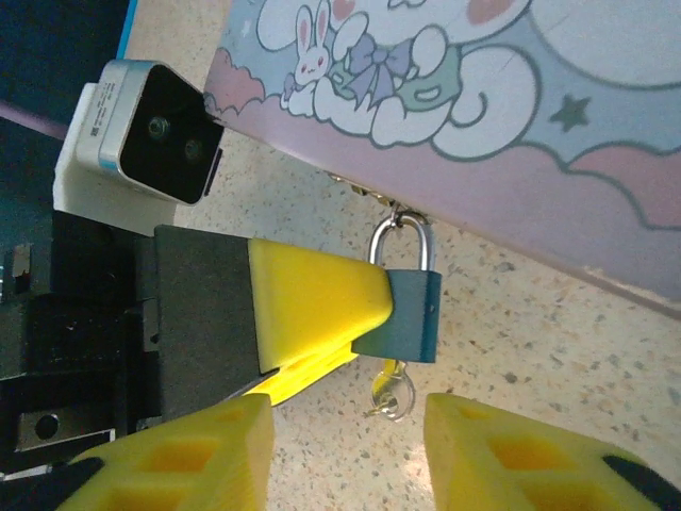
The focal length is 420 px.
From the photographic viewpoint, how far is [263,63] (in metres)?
0.129

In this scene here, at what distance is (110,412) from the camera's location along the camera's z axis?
12.4cm

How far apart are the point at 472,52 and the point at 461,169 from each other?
0.022 m

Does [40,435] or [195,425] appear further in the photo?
[40,435]

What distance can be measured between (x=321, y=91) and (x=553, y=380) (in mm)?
108

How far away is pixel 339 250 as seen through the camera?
199 millimetres

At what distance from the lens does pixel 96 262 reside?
122mm

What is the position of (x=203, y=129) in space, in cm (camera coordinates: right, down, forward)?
(-5.4, -5.1, 16.2)

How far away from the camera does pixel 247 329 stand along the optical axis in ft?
0.343

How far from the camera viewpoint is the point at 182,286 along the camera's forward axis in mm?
113

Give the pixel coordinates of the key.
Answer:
(392,398)

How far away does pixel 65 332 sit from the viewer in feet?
0.369

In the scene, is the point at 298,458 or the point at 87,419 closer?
the point at 87,419

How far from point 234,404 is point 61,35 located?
65.9 centimetres

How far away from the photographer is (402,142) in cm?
8.3

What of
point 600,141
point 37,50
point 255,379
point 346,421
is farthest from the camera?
point 37,50

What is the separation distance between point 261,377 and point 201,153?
0.329 ft

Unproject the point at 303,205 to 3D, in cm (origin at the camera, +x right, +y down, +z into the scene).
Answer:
(-2.0, -2.9, 22.3)
